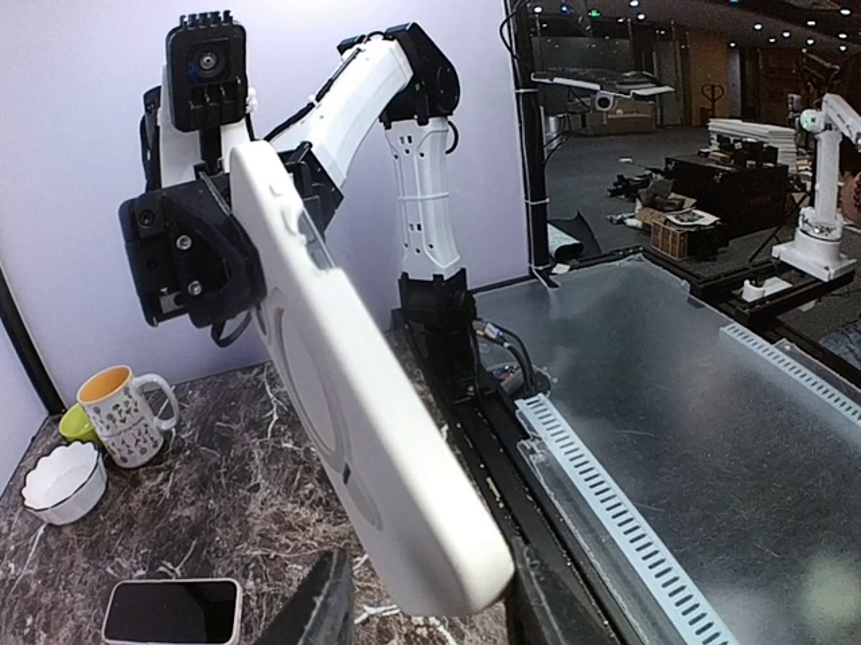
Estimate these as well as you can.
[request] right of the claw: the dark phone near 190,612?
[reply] no
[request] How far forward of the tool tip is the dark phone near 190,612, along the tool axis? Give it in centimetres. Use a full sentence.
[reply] The approach depth from the fingertips to the dark phone near 190,612 is about 13 cm.
